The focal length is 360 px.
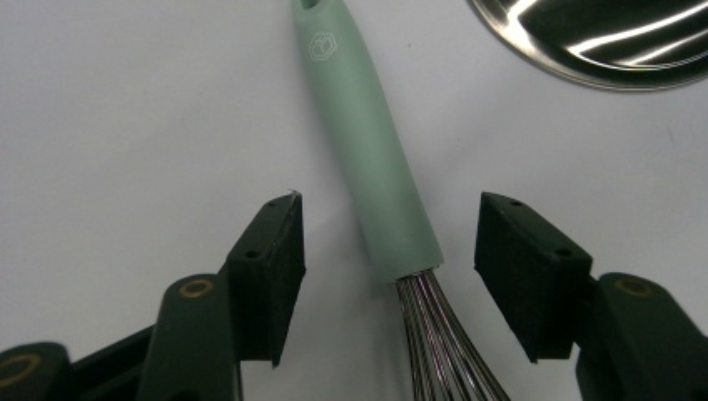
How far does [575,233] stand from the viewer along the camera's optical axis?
0.140 metres

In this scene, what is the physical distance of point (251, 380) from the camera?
130 mm

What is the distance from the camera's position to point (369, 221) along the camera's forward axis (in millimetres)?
117

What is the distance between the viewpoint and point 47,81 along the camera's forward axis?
0.145 meters

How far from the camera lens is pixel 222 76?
14.7 centimetres

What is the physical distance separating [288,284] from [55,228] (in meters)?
0.111

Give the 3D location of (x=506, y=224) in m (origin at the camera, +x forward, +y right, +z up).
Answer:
(0.083, 0.036, -0.006)

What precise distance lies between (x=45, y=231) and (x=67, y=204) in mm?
12

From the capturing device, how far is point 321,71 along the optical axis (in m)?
0.127

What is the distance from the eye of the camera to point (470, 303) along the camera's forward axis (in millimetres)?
135

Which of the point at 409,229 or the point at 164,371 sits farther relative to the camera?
the point at 409,229

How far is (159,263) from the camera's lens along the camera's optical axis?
0.443 feet

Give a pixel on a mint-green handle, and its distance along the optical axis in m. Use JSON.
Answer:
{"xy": [368, 159], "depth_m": 0.118}

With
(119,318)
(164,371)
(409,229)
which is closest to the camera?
(164,371)

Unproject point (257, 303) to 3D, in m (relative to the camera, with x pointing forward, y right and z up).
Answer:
(0.069, -0.018, -0.020)

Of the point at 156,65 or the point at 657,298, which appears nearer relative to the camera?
the point at 657,298

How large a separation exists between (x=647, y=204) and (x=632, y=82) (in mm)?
50

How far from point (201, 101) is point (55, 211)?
0.069 m
